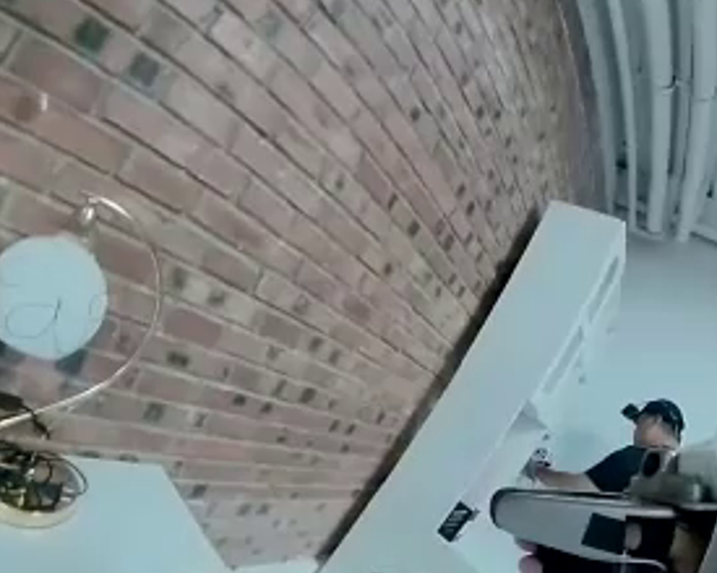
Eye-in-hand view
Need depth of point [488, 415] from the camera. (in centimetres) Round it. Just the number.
117
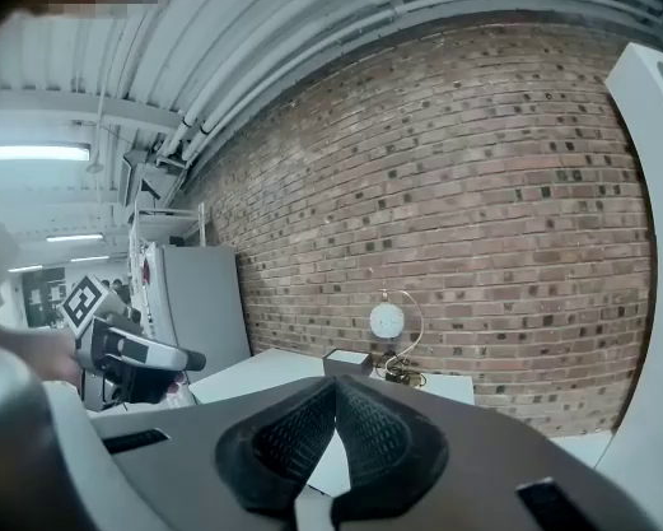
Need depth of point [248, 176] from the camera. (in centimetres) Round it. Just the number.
133
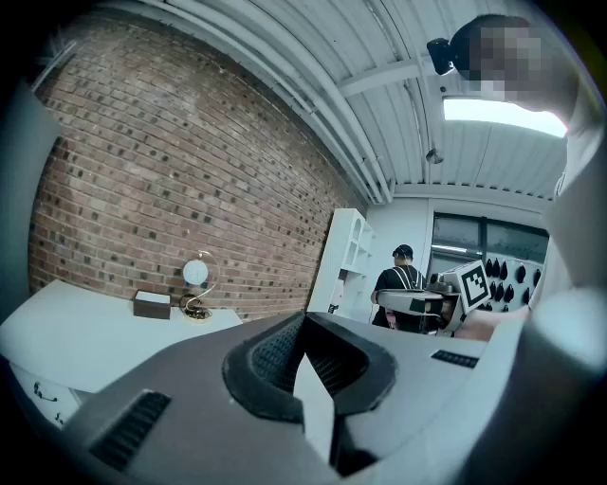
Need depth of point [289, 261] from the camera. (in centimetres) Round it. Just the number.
132
